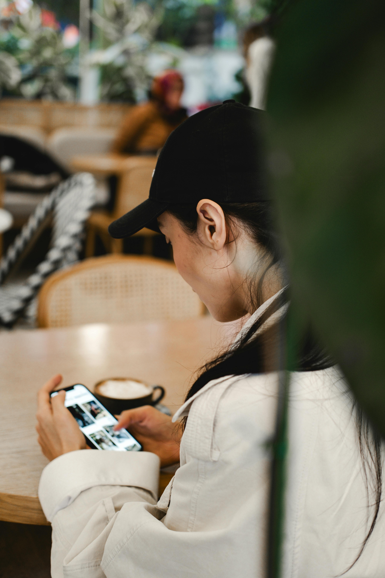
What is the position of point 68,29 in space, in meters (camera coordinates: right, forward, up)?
(-1.37, 5.49, 2.87)

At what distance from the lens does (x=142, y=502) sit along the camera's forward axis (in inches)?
27.6

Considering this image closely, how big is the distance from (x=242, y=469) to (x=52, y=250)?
1611mm

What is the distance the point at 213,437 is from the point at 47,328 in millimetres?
1007

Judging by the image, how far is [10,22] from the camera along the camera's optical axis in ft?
17.0

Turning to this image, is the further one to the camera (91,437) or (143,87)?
(143,87)

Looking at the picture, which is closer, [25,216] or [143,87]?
[25,216]

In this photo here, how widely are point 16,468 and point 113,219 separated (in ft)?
10.0

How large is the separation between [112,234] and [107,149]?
4.71 meters

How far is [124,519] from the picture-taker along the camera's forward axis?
0.63 metres

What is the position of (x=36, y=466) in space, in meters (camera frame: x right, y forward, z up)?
(-0.25, 0.81, -0.29)

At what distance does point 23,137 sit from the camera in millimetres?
4637

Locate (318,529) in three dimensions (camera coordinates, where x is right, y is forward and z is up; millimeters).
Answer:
(140, 554, -267)

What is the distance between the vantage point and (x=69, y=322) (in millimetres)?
1618

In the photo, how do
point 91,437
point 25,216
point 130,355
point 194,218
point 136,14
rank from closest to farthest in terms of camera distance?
point 194,218 < point 91,437 < point 130,355 < point 25,216 < point 136,14

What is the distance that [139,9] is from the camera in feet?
18.1

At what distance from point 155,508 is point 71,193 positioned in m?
1.78

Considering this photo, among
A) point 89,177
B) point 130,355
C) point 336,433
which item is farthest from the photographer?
point 89,177

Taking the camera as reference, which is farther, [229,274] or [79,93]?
[79,93]

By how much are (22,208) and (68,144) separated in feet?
3.84

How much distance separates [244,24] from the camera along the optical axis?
1.61ft

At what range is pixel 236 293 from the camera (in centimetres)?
74

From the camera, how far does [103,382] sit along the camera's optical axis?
0.97m
